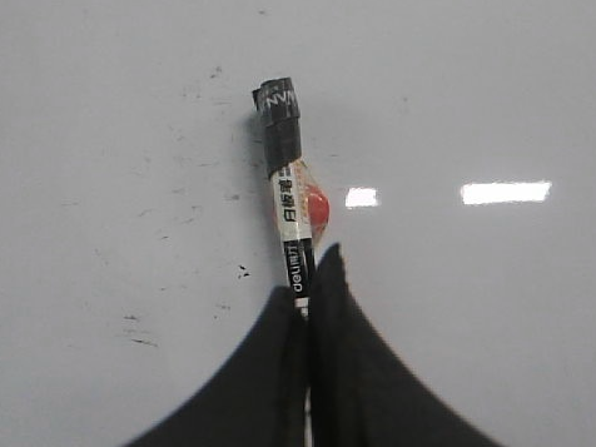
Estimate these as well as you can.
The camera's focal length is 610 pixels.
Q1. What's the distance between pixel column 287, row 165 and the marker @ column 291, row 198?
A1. 1.6 centimetres

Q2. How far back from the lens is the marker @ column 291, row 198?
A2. 29.5 centimetres

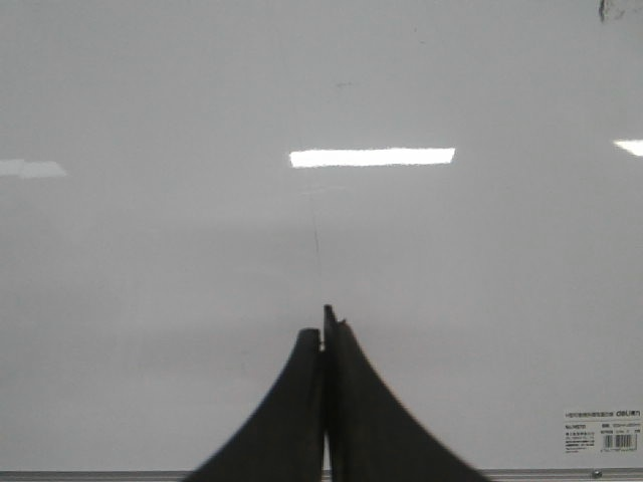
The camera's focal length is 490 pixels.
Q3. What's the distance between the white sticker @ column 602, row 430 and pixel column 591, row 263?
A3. 10.5 centimetres

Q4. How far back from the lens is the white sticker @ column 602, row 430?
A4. 31.0 centimetres

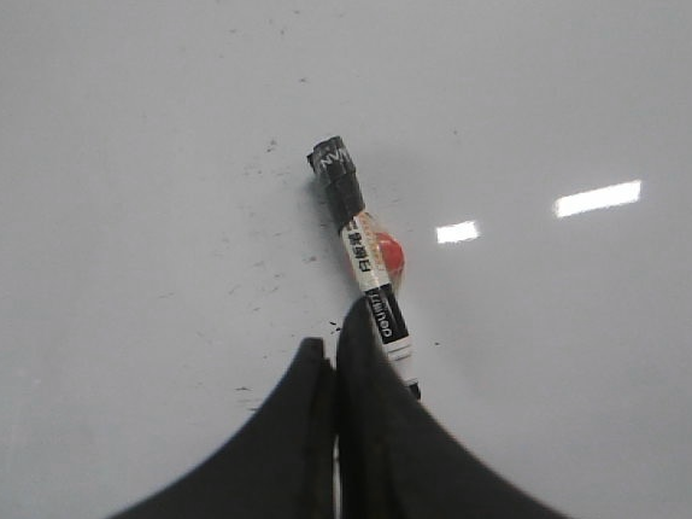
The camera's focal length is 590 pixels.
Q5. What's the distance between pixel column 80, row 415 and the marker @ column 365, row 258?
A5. 18.6 centimetres

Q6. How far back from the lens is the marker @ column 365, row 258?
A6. 30.0 centimetres

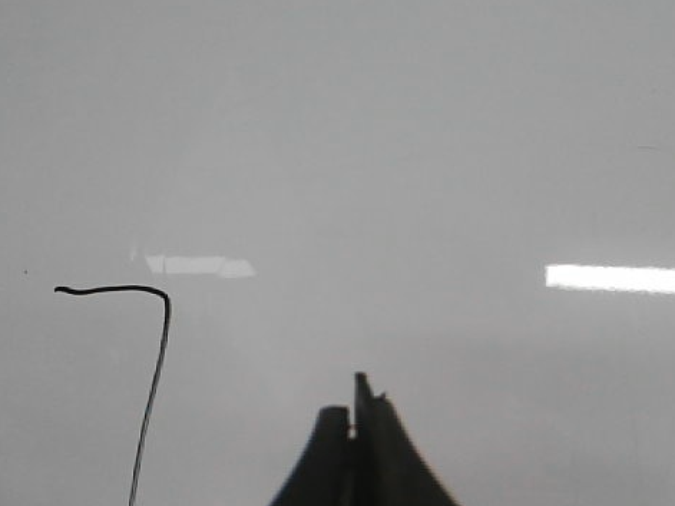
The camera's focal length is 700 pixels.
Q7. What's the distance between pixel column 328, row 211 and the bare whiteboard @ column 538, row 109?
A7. 12.7 centimetres

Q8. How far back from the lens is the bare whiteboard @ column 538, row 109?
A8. 37.5 centimetres

